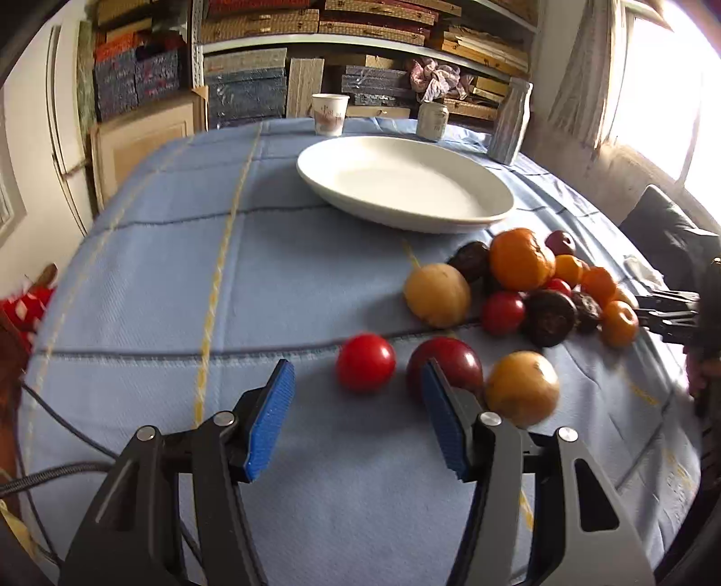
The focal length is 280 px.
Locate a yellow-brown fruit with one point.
<523, 389>
